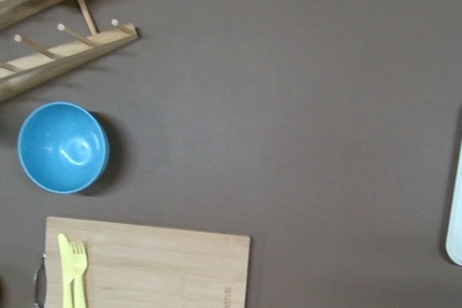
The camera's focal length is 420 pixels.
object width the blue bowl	0.13m
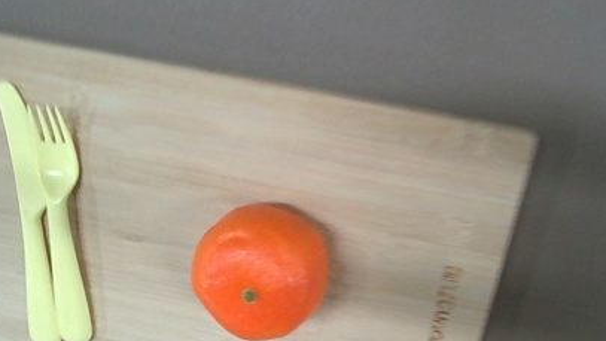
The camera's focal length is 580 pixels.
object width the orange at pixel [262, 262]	0.08m
